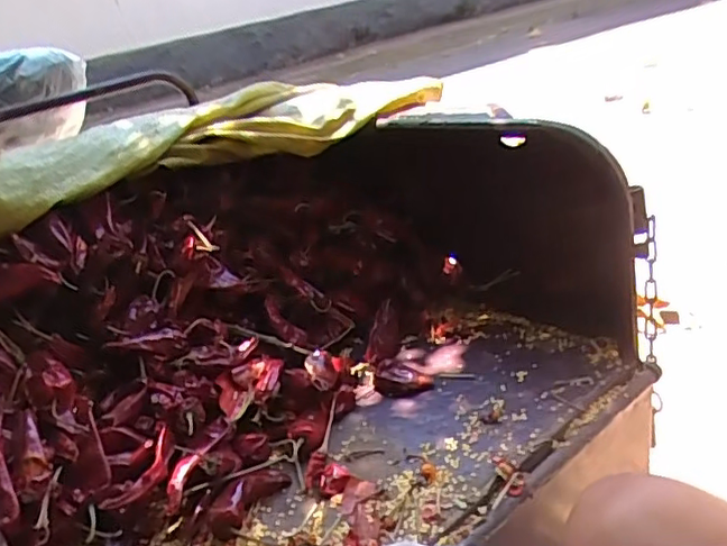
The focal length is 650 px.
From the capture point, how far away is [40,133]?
1008 mm

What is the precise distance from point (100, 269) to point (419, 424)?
33.7 cm

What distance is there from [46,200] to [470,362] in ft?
1.421

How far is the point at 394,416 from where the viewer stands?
60.5 centimetres

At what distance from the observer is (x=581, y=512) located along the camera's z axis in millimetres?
396

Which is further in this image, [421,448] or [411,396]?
[411,396]

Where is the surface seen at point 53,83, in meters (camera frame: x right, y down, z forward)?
(-0.468, -0.285, 0.958)

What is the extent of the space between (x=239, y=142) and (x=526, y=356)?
0.371 m

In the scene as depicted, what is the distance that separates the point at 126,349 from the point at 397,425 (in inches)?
10.16

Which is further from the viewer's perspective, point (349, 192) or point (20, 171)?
point (349, 192)

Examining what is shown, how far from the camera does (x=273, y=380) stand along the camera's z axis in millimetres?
575

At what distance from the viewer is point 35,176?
59.3cm

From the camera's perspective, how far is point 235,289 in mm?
684

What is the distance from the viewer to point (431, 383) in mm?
632

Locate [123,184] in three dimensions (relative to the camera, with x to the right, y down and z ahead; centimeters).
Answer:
(-24.8, -9.1, 66.2)

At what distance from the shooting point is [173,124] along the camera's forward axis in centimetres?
70.1

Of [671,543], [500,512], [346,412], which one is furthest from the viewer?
[346,412]

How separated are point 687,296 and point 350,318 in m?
0.951

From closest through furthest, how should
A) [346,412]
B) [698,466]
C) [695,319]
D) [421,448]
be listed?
[421,448], [346,412], [698,466], [695,319]

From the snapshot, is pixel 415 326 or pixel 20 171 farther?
pixel 415 326

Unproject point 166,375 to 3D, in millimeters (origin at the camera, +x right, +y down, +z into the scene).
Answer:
(-181, 94, 590)

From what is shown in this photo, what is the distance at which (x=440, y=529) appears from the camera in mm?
470

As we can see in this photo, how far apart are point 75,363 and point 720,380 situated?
1082mm
